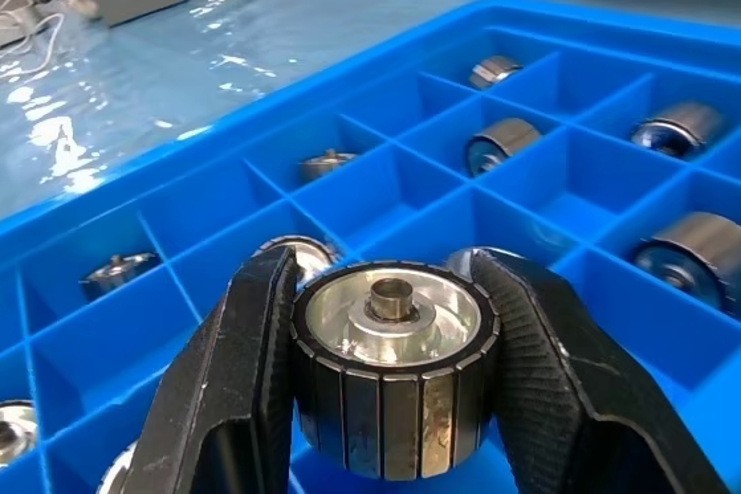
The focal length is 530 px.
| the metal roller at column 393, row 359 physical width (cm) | 3 |
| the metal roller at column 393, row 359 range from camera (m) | 0.07 |
